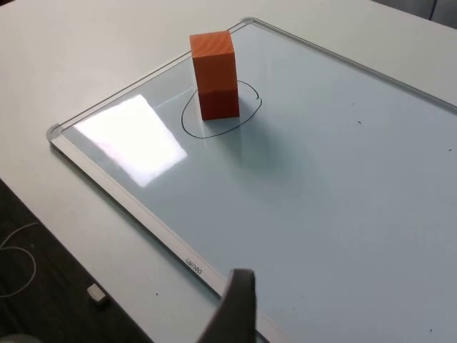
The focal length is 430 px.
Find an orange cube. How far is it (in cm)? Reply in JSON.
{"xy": [213, 61], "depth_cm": 49.9}
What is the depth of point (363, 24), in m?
0.733
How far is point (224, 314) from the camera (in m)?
0.091
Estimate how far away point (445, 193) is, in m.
0.474
